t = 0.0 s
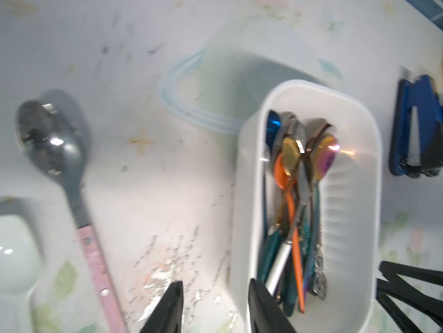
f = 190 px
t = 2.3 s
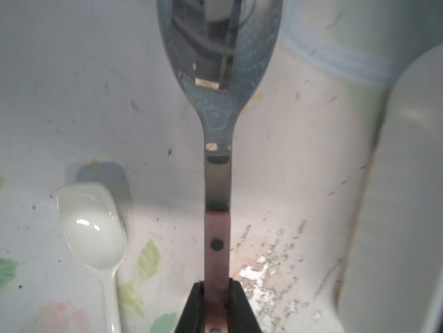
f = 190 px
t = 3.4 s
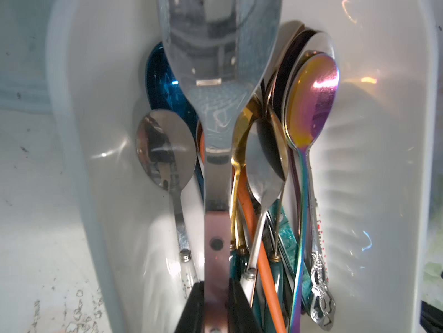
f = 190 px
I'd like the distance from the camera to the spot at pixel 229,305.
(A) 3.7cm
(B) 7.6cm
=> B
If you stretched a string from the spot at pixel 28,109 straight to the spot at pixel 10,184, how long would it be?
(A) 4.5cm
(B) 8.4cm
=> A
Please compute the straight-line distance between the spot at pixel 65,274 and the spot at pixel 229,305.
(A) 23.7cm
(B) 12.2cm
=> B
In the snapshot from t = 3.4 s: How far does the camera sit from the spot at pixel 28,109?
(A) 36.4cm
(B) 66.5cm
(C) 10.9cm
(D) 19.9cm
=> C
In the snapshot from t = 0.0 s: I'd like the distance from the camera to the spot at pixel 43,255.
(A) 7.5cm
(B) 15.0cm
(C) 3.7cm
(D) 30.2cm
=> B
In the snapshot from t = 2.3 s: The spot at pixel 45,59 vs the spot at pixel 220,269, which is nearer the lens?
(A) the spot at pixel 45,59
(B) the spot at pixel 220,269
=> B
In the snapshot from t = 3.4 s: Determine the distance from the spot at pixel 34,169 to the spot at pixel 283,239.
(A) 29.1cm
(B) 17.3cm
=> B
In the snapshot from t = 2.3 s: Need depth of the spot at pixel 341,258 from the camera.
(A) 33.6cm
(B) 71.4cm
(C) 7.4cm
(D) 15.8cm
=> D
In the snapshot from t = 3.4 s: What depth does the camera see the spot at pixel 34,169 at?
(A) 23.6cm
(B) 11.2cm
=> B
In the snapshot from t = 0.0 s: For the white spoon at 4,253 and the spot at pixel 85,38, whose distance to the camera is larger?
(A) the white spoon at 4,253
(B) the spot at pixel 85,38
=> B
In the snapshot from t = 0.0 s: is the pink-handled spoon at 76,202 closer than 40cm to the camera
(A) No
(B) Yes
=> B
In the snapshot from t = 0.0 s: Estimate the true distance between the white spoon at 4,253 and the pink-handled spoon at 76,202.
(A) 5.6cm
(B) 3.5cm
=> A
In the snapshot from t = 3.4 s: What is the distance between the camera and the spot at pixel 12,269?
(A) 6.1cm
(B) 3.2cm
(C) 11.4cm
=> C
